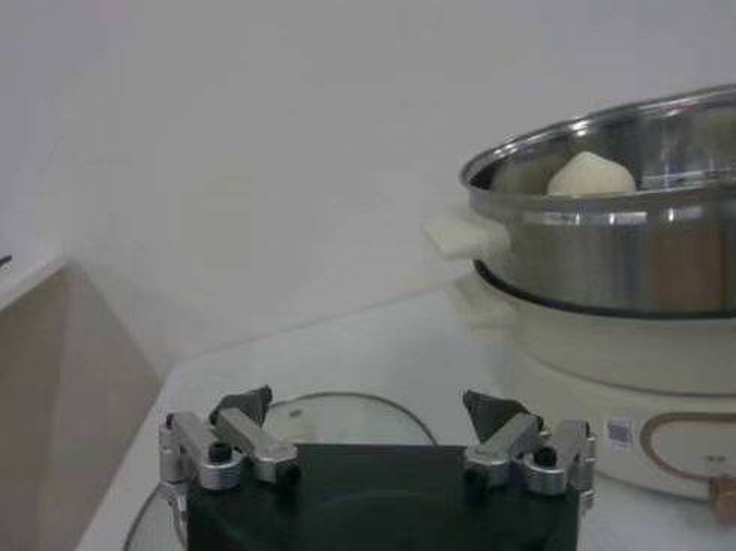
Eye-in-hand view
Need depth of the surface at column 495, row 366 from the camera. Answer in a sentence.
The estimated depth of the surface at column 495, row 366 from the camera is 52.7 cm.

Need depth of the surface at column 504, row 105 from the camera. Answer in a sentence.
The estimated depth of the surface at column 504, row 105 from the camera is 63.7 cm.

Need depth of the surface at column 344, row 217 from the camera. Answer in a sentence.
The estimated depth of the surface at column 344, row 217 from the camera is 68.0 cm.

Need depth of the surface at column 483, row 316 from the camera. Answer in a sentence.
The estimated depth of the surface at column 483, row 316 from the camera is 36.7 cm.

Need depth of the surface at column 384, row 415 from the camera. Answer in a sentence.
The estimated depth of the surface at column 384, row 415 from the camera is 49.9 cm.

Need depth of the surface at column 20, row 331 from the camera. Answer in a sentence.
The estimated depth of the surface at column 20, row 331 from the camera is 70.5 cm.

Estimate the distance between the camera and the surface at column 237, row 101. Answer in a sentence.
Measured from the camera, the surface at column 237, row 101 is 61.8 cm away.

